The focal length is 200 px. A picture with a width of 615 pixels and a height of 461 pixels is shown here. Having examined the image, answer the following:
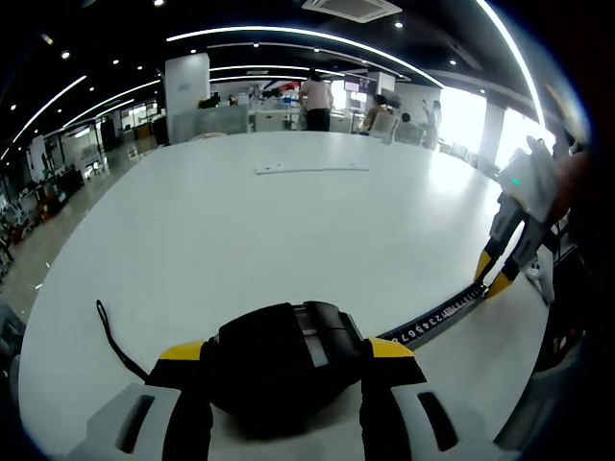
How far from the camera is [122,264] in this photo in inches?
7.79

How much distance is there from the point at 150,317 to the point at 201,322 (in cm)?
5.8

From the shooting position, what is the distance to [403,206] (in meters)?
0.351

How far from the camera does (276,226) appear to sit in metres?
0.276

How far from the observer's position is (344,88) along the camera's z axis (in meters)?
3.193

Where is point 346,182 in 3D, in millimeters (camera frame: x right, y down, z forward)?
(107, -129, 411)

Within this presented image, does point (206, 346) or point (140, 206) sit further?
point (140, 206)

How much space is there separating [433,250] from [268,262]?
0.238m

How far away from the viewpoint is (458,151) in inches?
127.73

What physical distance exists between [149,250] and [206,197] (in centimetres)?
15.0

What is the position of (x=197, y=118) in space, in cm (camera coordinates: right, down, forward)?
(-56.7, -71.8, 90.7)

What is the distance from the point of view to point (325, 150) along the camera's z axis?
0.633 m

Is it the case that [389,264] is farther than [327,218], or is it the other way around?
[327,218]

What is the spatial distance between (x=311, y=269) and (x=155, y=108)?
6707 millimetres

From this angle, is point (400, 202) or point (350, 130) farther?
point (350, 130)

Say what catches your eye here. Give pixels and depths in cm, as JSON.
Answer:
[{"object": "black case", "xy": [283, 370], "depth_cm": 6.0}]

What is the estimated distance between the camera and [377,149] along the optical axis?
0.759 m

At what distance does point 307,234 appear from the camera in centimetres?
26.5
